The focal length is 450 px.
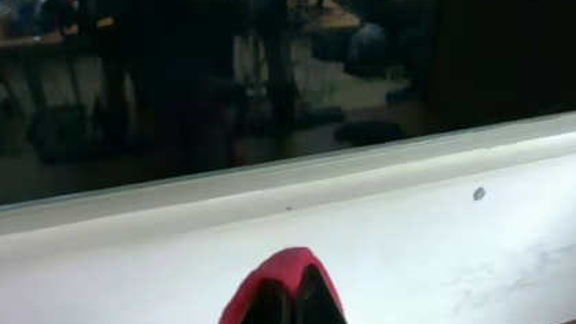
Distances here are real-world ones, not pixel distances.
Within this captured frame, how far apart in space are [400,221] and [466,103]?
160mm

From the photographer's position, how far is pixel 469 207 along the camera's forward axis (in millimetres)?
544

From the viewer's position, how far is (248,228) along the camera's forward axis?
0.462 meters

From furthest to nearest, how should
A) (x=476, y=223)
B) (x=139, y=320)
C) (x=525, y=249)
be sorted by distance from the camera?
(x=525, y=249)
(x=476, y=223)
(x=139, y=320)

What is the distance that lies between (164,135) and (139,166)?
4.2 centimetres

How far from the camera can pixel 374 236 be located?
52.1cm

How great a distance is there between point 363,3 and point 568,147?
1.103ft

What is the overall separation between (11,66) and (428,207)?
0.444 m

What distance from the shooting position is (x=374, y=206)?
0.496m

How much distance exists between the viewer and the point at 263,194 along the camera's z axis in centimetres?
45.9

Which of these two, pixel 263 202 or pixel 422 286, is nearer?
pixel 263 202

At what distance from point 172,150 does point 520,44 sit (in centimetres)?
40.5

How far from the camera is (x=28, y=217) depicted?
1.388ft

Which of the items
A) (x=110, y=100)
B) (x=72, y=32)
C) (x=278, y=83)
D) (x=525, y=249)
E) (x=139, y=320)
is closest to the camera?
(x=72, y=32)

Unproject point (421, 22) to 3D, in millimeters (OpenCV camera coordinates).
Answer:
(138, -145, 450)

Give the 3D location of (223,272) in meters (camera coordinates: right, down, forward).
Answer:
(-0.068, 0.116, 0.483)

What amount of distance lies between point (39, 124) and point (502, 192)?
20.25 inches

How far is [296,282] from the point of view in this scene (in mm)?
84

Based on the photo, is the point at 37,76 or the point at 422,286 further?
the point at 422,286

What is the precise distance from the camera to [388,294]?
58.4cm

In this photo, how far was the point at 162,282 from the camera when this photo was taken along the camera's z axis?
0.466 m

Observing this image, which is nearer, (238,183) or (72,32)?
(72,32)

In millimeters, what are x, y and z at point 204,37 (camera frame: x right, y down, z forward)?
(-76, -114, 402)
